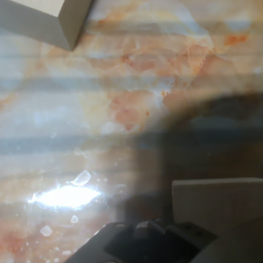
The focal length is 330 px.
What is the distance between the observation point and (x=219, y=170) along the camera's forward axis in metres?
0.257

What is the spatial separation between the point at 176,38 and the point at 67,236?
0.571 feet

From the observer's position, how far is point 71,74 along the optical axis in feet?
0.859

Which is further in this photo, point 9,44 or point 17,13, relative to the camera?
point 9,44

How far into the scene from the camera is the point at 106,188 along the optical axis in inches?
9.90

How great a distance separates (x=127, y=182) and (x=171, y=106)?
6.9cm

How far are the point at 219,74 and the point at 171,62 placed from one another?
0.132 feet

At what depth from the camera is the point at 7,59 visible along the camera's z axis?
0.261m

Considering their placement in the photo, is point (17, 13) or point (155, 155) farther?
point (155, 155)

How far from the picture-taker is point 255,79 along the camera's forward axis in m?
0.269

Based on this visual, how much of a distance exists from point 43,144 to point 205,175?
125 mm

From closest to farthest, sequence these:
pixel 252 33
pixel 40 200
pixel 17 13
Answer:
pixel 17 13 < pixel 40 200 < pixel 252 33

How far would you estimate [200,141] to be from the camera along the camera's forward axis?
260mm

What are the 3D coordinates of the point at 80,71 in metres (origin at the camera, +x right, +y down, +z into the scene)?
(-0.039, -0.046, 0.262)

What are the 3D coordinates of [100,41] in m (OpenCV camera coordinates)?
(-0.024, -0.071, 0.266)

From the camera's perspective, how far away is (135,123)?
0.259 metres

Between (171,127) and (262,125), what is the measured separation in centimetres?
7.6

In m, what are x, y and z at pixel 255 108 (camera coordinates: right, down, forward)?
(0.102, -0.019, 0.265)

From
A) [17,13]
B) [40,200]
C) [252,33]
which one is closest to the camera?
[17,13]

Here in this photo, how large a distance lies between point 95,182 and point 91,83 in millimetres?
76

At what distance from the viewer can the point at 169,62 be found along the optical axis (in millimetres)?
267

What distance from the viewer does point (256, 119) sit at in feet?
0.866

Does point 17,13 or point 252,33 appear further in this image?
point 252,33
